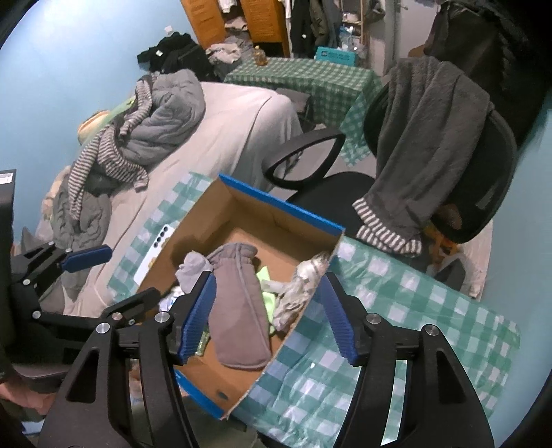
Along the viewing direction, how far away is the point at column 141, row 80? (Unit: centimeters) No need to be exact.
Depth: 90 cm.
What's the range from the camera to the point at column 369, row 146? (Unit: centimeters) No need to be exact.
Estimated at 58 cm.
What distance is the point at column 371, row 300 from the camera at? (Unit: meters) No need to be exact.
I'd estimate 0.31 m.
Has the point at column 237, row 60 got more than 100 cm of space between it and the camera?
Yep.
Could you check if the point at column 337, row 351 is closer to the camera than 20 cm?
Nope.
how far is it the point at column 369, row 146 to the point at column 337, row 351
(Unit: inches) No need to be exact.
Best guess: 23 in.
